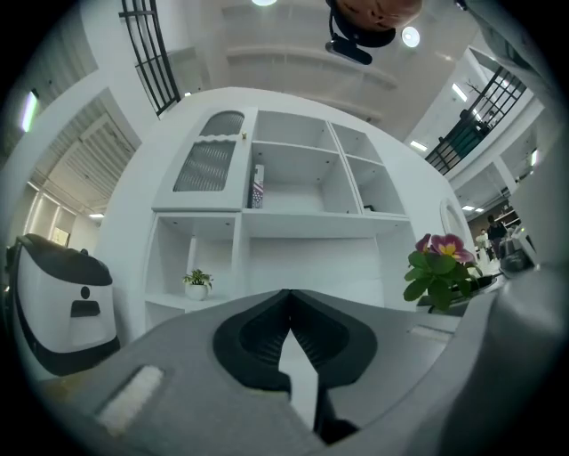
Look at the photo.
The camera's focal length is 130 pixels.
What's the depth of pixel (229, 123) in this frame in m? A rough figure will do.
0.51
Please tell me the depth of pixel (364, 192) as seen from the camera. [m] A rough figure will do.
0.78
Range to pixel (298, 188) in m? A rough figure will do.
0.74
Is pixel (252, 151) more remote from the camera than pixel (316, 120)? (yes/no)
no
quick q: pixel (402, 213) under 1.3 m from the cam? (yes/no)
yes
